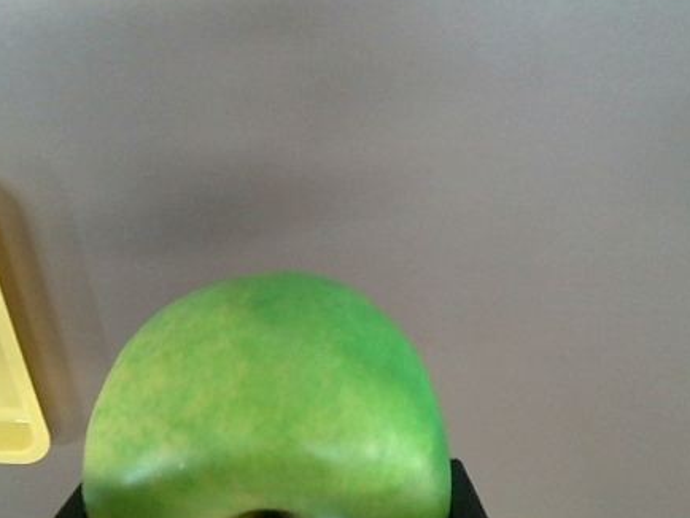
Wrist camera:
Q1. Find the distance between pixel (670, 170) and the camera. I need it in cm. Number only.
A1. 40.4

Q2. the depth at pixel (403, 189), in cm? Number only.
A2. 42.3

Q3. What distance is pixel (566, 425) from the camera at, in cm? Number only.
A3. 50.1

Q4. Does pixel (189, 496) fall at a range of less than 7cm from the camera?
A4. no

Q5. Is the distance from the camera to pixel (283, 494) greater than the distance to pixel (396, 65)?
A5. no

